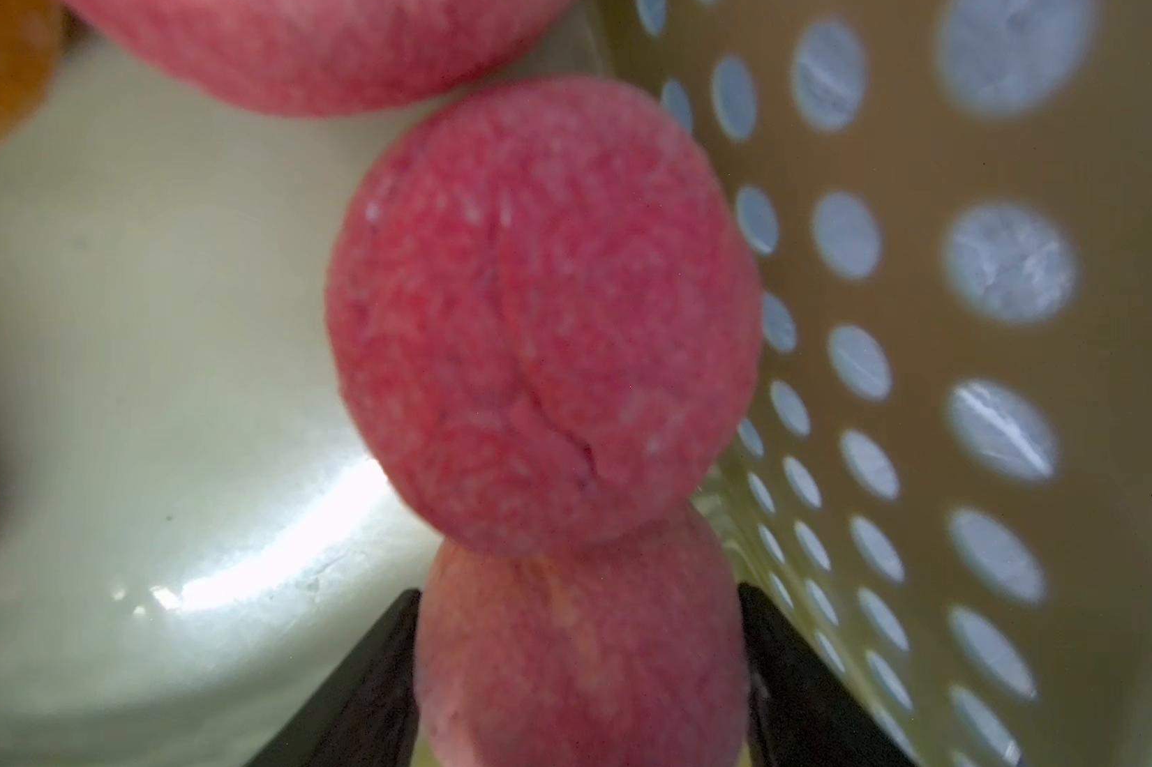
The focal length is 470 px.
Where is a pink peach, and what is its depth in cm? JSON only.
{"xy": [577, 669], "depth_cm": 6.4}
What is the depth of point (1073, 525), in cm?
3.8
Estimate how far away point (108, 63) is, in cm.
7.0
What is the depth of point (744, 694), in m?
0.073
